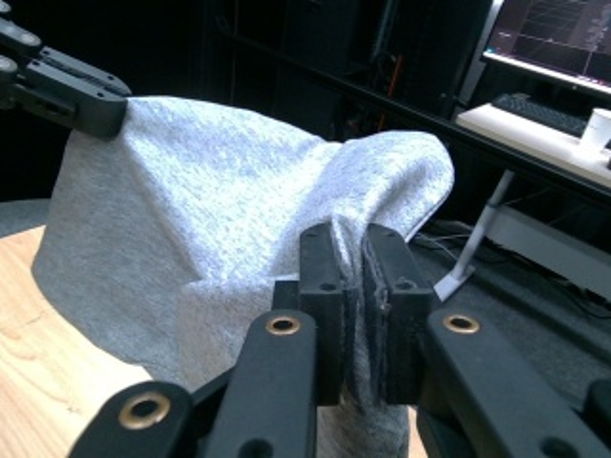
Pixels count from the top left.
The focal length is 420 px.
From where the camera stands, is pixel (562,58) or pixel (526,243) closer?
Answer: Should be pixel (562,58).
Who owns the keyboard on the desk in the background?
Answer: The photo can't show who owns the keyboard, so I can't tell.
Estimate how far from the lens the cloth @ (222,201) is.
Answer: It's about 0.19 m away.
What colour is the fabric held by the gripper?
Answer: The fabric is light grey.
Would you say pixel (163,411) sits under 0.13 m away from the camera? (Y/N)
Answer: Y
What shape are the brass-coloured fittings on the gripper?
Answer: They are round, like rings.
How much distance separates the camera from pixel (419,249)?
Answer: The camera is 1.85 m from pixel (419,249).
